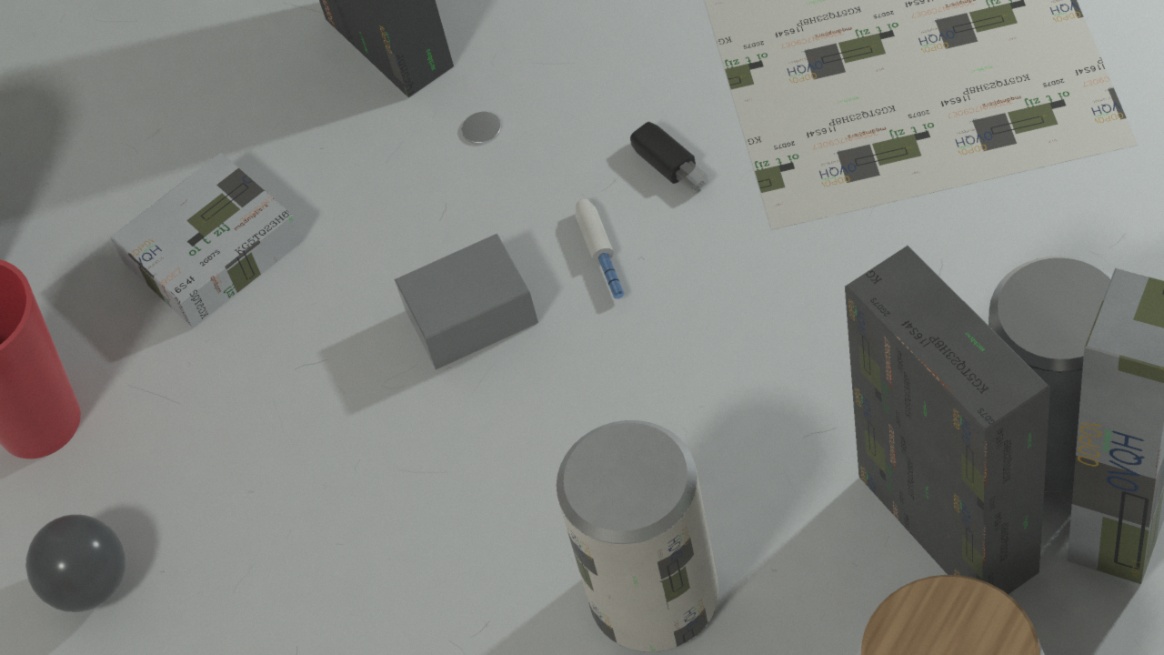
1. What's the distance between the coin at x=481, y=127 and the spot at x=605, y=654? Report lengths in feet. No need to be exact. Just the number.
1
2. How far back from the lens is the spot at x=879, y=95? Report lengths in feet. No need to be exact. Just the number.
4
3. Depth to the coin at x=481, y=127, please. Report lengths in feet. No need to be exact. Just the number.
4
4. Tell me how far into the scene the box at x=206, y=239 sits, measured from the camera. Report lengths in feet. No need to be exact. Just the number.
4
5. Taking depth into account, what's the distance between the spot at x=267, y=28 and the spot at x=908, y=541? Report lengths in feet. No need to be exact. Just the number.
2
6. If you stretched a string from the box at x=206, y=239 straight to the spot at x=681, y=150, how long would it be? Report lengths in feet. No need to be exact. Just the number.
1
